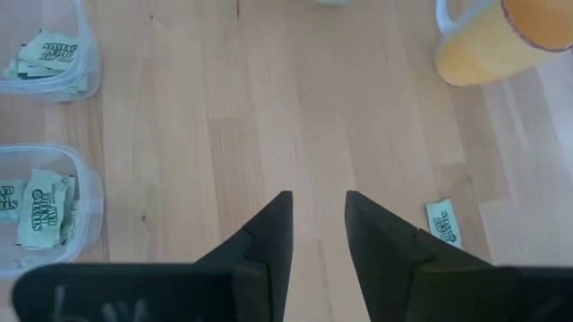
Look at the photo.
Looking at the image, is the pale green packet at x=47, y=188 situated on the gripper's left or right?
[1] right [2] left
2
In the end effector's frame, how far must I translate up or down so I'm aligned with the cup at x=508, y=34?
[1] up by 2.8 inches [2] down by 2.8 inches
1
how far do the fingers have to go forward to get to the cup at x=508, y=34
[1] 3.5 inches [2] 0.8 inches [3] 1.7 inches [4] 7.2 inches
4
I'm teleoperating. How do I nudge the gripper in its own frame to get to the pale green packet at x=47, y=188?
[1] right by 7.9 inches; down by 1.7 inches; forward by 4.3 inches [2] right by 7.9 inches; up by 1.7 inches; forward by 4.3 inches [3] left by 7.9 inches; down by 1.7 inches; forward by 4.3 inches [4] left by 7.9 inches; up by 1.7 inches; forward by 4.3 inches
3
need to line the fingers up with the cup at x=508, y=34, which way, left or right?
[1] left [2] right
2
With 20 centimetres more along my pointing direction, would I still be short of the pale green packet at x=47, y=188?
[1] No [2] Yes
1
